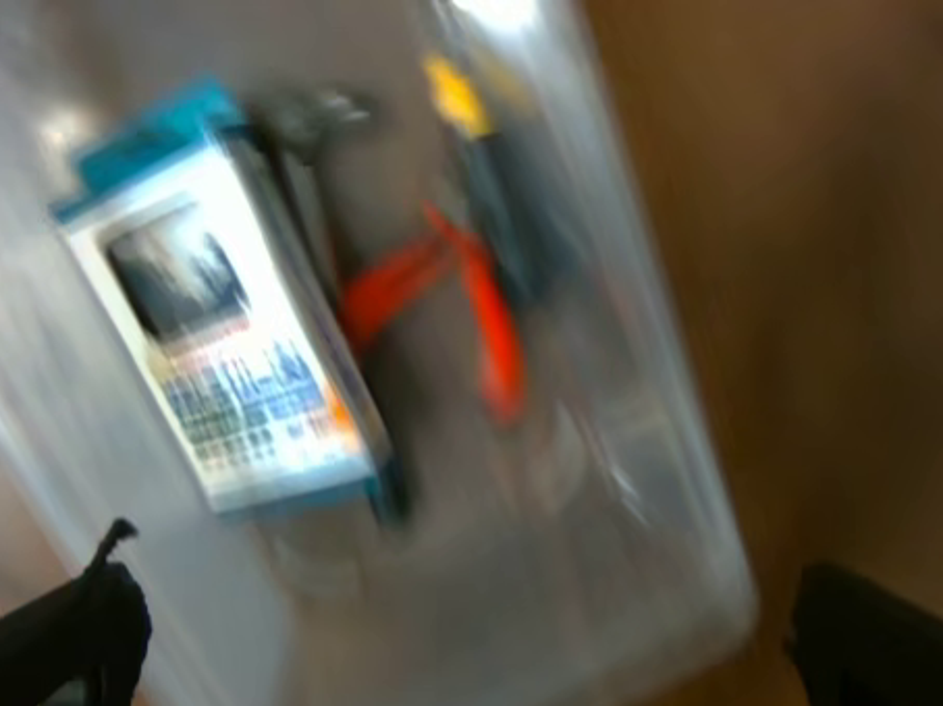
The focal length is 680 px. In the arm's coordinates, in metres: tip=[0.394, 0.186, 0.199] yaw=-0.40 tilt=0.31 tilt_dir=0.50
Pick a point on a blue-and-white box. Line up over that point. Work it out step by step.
Blue-and-white box: pixel (221, 351)
Spot straight below the gripper: (371, 365)
Gap right in the image: about -0.056 m
Gap up in the image: about 0.014 m
Image right, in the arm's axes = (cos(yaw), sin(yaw)) = (cos(-0.40), sin(-0.40)) = (0.921, -0.389)
Image up, in the arm's axes = (-sin(yaw), cos(yaw)) = (0.389, 0.921)
Move = gap right * image right + gap up * image up = -0.056 * (0.921, -0.389) + 0.014 * (0.389, 0.921) = (-0.046, 0.035) m
Goal = tip + move = (0.394, 0.186) + (-0.046, 0.035) = (0.348, 0.221) m
Length of the move = sqrt((-0.046)^2 + 0.035^2) = 0.058 m
Lined up before moving (within 0.02 m)? 0.058 >= 0.02, so no
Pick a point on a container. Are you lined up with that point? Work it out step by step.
Container: pixel (688, 489)
Spot straight below the gripper: (371, 365)
Gap right in the image: about 0.153 m
Gap up in the image: about -0.067 m
Image right, in the arm's axes = (cos(yaw), sin(yaw)) = (cos(-0.40), sin(-0.40)) = (0.921, -0.389)
Image up, in the arm's axes = (-sin(yaw), cos(yaw)) = (0.389, 0.921)
Move = gap right * image right + gap up * image up = 0.153 * (0.921, -0.389) + (-0.067) * (0.389, 0.921) = (0.115, -0.121) m
Goal = tip + move = (0.394, 0.186) + (0.115, -0.121) = (0.509, 0.065) m
Length of the move = sqrt(0.115^2 + (-0.121)^2) = 0.167 m
Lined up (within 0.02 m)? 0.167 >= 0.02, so no
